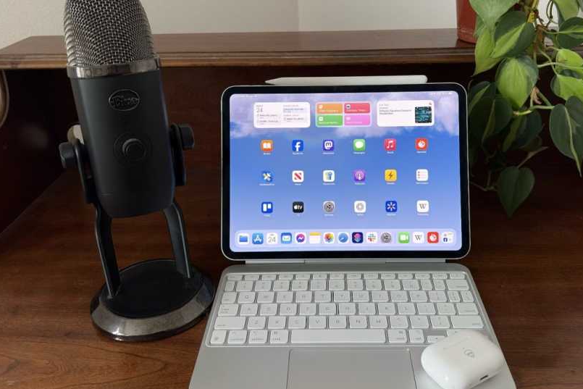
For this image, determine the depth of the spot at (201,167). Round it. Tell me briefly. Looks like 103 cm.
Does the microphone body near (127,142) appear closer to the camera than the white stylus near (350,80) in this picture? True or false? true
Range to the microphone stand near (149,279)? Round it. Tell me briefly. Looks like 76 cm.
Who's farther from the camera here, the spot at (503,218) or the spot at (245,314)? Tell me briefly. The spot at (503,218) is the more distant one.
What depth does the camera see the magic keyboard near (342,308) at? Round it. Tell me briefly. It's roughly 73 cm from the lens.
